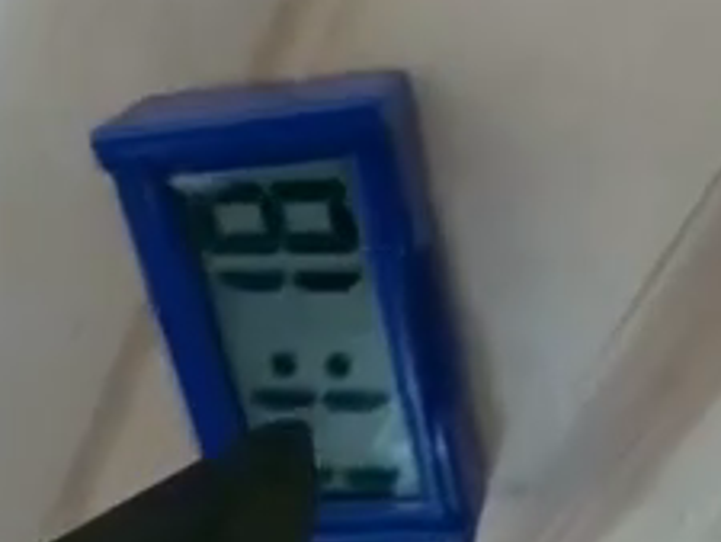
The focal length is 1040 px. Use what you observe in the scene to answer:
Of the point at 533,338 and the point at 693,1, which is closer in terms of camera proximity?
the point at 693,1

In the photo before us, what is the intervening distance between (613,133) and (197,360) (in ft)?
0.189

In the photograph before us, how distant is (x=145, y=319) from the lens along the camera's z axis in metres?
0.149

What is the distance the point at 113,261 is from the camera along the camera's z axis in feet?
0.481

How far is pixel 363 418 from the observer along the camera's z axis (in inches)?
5.17

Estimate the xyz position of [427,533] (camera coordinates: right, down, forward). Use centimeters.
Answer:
(0.9, 3.4, 13.4)

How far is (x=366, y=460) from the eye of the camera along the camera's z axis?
5.26 inches

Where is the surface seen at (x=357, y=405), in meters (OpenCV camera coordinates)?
(0.000, 0.017, 0.131)

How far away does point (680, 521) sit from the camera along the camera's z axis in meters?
0.141

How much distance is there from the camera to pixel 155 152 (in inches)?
4.75

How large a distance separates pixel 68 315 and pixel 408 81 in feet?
0.200

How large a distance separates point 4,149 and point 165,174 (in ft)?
0.108

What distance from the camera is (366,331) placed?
4.98 inches

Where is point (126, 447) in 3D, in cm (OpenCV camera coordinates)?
(-3.4, 2.6, 16.0)

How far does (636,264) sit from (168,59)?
0.208 feet

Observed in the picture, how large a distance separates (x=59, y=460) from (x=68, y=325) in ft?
0.079

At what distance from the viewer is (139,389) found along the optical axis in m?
0.155

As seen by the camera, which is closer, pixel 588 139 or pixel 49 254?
pixel 588 139

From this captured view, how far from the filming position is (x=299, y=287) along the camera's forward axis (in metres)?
0.126

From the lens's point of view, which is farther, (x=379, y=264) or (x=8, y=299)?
(x=8, y=299)

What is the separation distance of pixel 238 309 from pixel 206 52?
3.2cm
